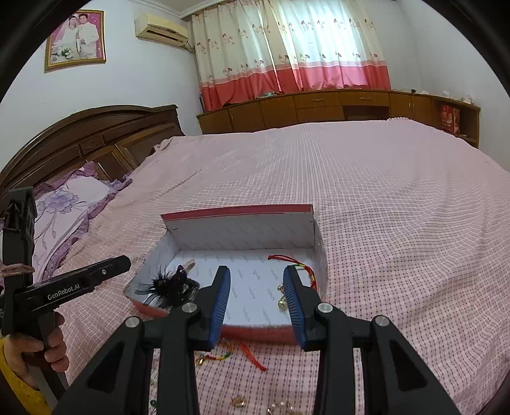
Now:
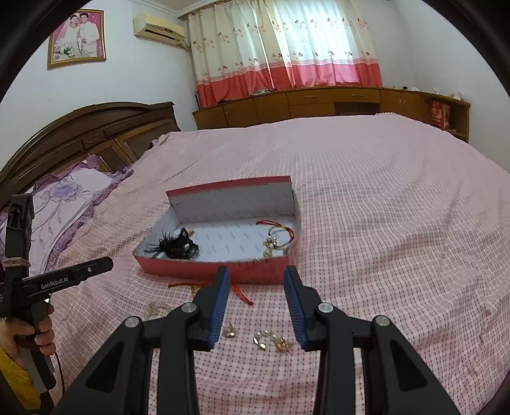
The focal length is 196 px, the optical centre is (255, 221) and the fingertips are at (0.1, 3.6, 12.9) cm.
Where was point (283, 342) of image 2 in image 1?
[300, 414]
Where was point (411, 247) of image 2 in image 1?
[445, 292]
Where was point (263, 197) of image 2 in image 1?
[277, 227]
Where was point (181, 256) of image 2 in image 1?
[178, 301]
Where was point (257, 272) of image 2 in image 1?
[272, 335]
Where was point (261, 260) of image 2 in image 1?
[278, 326]
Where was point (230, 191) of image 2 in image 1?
[238, 218]
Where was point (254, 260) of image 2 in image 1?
[270, 326]
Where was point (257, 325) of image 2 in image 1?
[271, 395]
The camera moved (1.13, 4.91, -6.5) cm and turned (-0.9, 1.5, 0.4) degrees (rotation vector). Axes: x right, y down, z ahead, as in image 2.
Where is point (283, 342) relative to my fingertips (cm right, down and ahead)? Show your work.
In image 1: (300, 414)
Lens distortion: too large to triangulate
Depth: about 17.9 cm
Right of the camera: about 3.0 cm
Down from the camera: about 12.9 cm
From the fingertips = (right, down, depth) - fingertips = (3.0, 12.9, 17.9) - (0.1, 3.6, 12.9) = (2.9, 9.3, 5.0) cm
Between the fingers? no
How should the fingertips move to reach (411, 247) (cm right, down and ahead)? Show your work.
In image 1: (445, 292)
Lens distortion: too large to triangulate
Depth: about 21.9 cm
Right of the camera: about 22.7 cm
Down from the camera: about 3.7 cm
From the fingertips = (right, down, depth) - fingertips = (22.7, 3.7, 21.9) - (0.1, 3.6, 12.9) = (22.6, 0.1, 9.0) cm
Between the fingers? no
